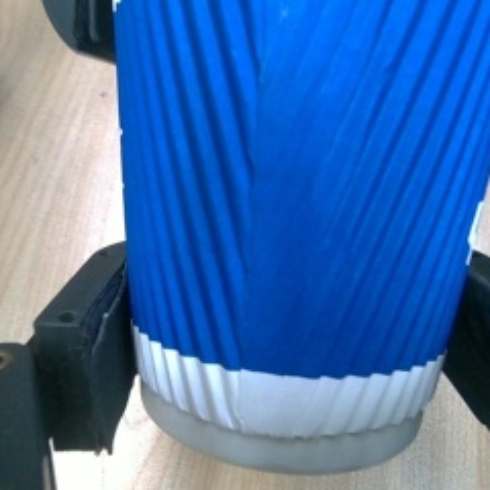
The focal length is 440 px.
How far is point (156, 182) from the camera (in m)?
0.060
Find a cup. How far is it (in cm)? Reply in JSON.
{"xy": [305, 184], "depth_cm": 5.4}
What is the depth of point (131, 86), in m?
0.061
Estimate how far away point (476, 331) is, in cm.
7.8
